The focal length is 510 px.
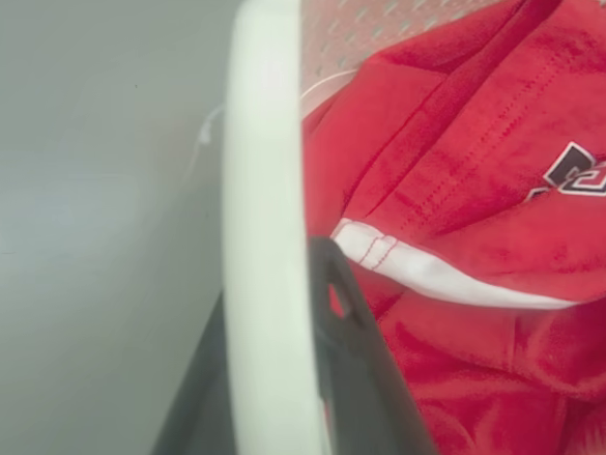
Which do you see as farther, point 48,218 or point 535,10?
point 48,218

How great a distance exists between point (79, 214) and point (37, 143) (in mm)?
61

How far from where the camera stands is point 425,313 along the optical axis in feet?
0.615

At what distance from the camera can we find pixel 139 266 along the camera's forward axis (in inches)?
14.86

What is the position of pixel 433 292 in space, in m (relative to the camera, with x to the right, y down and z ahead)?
(0.044, 0.022, 0.173)

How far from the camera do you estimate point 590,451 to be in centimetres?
17.4

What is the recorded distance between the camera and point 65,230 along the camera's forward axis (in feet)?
1.263

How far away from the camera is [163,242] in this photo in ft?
1.250

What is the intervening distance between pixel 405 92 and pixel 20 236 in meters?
0.310

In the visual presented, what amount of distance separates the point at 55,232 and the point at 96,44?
0.151 meters

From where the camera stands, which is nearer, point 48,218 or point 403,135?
point 403,135

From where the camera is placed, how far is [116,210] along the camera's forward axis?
0.395 m

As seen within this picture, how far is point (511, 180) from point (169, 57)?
0.313 meters

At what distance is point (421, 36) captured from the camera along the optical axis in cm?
21.4

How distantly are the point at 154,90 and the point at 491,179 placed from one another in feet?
0.994

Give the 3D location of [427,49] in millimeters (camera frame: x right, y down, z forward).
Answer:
(52, -75, 213)

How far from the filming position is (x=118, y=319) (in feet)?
1.184

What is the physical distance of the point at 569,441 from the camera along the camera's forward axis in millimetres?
184

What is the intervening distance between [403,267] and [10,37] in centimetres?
36.3

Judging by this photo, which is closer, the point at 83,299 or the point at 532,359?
the point at 532,359

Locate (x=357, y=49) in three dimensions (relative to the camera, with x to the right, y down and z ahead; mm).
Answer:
(22, -72, 205)
